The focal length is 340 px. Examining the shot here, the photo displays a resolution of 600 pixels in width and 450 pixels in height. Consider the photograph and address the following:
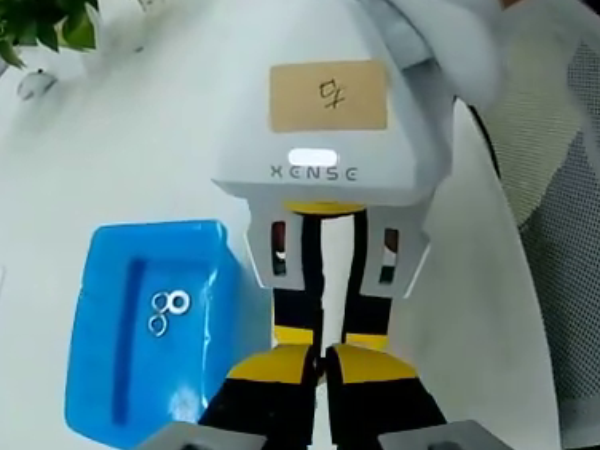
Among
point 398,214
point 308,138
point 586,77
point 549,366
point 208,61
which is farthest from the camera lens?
point 208,61

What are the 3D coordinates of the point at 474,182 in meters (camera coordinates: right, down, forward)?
(0.159, -0.036, 0.276)

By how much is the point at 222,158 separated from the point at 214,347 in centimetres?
16.3

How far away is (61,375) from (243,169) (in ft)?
1.031

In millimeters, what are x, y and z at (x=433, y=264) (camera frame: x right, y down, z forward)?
(103, 32, 248)

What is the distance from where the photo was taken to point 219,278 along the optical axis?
0.222m

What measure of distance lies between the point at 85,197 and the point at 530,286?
460mm

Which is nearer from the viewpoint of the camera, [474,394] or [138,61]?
[474,394]

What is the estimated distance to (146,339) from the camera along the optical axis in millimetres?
248

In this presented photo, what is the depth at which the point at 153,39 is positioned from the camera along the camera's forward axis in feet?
1.682

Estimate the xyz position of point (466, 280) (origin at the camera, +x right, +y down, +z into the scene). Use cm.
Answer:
(12.8, 4.5, 23.7)

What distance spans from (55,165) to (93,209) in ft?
0.471

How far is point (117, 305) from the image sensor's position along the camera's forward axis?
25.5 cm

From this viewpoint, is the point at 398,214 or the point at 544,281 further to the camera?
the point at 544,281

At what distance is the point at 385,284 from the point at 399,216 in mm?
34

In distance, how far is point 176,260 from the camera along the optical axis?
276 mm

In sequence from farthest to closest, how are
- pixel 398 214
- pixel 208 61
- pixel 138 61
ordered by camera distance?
pixel 138 61 > pixel 208 61 > pixel 398 214

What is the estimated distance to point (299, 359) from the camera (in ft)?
0.351

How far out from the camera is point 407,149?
67 mm

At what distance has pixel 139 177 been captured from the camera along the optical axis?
13.36 inches

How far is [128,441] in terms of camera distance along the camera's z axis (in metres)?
0.173

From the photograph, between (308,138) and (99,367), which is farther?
(99,367)

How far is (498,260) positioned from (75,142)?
528 mm
